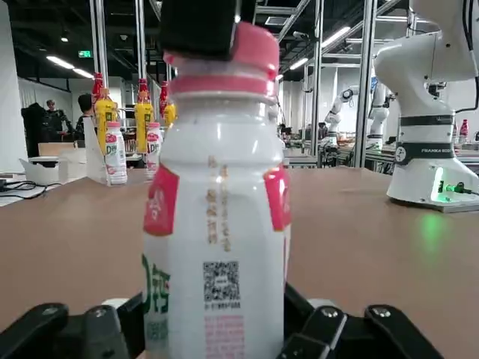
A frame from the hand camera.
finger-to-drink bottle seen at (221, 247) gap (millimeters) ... 68
